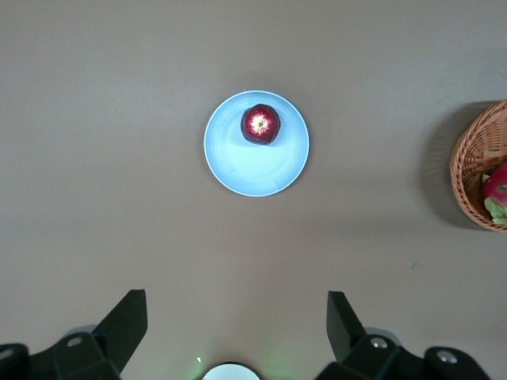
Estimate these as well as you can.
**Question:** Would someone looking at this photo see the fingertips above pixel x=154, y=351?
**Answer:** yes

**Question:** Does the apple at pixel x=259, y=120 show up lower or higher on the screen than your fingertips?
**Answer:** higher

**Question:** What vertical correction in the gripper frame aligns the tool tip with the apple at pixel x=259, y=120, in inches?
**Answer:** up: 6.0

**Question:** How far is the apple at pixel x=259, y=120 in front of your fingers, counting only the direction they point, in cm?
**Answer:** 36.5

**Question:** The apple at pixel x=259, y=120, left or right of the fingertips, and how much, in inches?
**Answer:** right: 0.6

